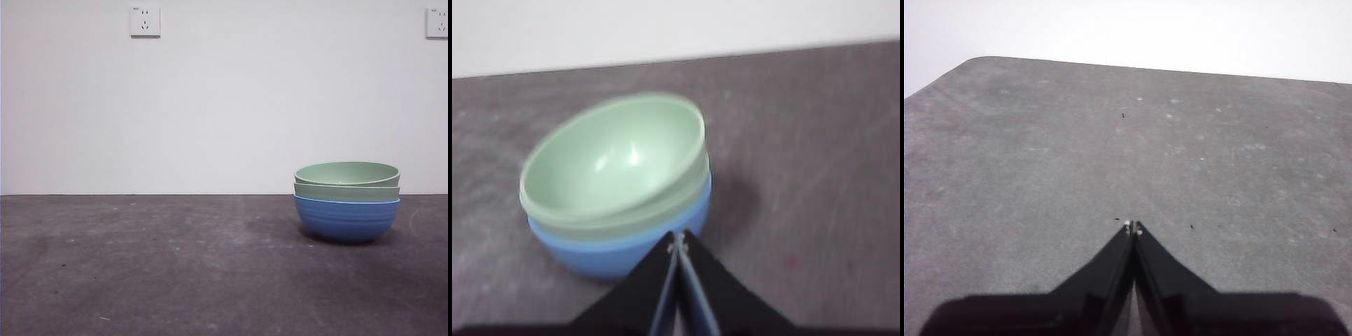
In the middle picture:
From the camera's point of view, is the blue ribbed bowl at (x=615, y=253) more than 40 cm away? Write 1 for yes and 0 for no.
0
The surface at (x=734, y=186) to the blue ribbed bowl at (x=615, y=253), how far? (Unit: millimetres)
My estimate is 162 mm.
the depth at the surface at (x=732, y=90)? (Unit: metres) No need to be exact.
Somewhere near 0.60 m.
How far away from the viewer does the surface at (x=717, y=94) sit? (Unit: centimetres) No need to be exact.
It's about 59 cm away.
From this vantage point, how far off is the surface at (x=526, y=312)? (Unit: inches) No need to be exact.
About 12 in.
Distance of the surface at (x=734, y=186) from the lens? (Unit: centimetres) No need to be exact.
Depth: 40 cm.
